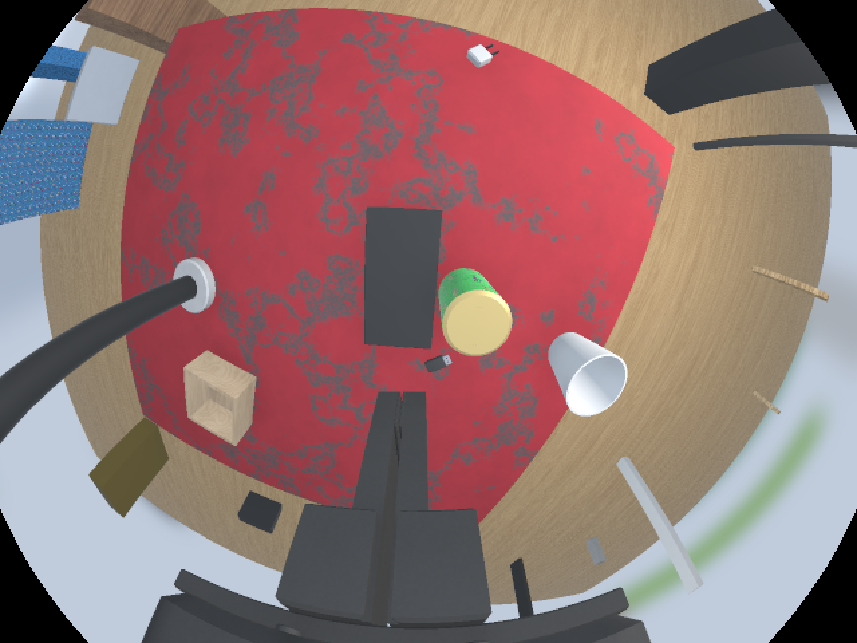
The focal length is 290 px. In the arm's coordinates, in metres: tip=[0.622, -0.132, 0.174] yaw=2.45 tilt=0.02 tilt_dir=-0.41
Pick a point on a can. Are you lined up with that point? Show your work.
Can: pixel (473, 314)
Spot straight below the gripper: (421, 279)
Offset right in the picture ≈ 0.049 m
Offset up in the picture ≈ -0.011 m
Picture right, in the arm's axes = (cos(yaw), sin(yaw)) = (cos(2.45), sin(2.45)) = (-0.770, 0.638)
Picture up, in the arm's axes = (-sin(yaw), cos(yaw)) = (-0.638, -0.770)
Move = offset right × picture right + offset up × picture up = 0.049 × (-0.770, 0.638) + (-0.011) × (-0.638, -0.770) = (-0.031, 0.040) m
New position = tip + move = (0.622, -0.132) + (-0.031, 0.040) = (0.591, -0.092) m
Length of the move = √((-0.031)² + 0.040²) = 0.051 m
Lined up (within 0.02 m)? 0.051 ≥ 0.02, so no
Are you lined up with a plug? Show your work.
Plug: pixel (437, 363)
Spot straight below the gripper: (421, 279)
Offset right in the picture ≈ 0.018 m
Offset up in the picture ≈ -0.122 m
Picture right, in the arm's axes = (cos(yaw), sin(yaw)) = (cos(2.45), sin(2.45)) = (-0.770, 0.638)
Picture up, in the arm's axes = (-sin(yaw), cos(yaw)) = (-0.638, -0.770)
Move = offset right × picture right + offset up × picture up = 0.018 × (-0.770, 0.638) + (-0.122) × (-0.638, -0.770) = (0.064, 0.105) m
New position = tip + move = (0.622, -0.132) + (0.064, 0.105) = (0.686, -0.027) m
Length of the move = √(0.064² + 0.105²) = 0.123 m
Lined up (within 0.02 m)? 0.123 ≥ 0.02, so no
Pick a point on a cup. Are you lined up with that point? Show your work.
Cup: pixel (592, 378)
Spot straight below the gripper: (421, 279)
Offset right in the picture ≈ 0.243 m
Offset up in the picture ≈ -0.137 m
Picture right, in the arm's axes = (cos(yaw), sin(yaw)) = (cos(2.45), sin(2.45)) = (-0.770, 0.638)
Picture up, in the arm's axes = (-sin(yaw), cos(yaw)) = (-0.638, -0.770)
Move = offset right × picture right + offset up × picture up = 0.243 × (-0.770, 0.638) + (-0.137) × (-0.638, -0.770) = (-0.100, 0.261) m
New position = tip + move = (0.622, -0.132) + (-0.100, 0.261) = (0.522, 0.129) m
Length of the move = √((-0.100)² + 0.261²) = 0.280 m
Lined up (within 0.02 m)? 0.280 ≥ 0.02, so no
